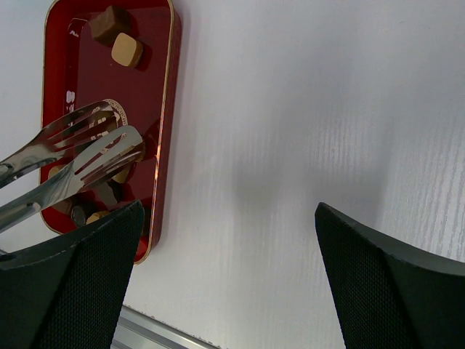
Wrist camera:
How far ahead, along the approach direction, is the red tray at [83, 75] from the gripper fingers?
184 mm
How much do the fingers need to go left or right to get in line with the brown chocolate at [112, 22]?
left: 106 mm
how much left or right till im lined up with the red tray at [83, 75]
left: 155 mm
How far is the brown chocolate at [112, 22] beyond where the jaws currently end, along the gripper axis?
183 mm
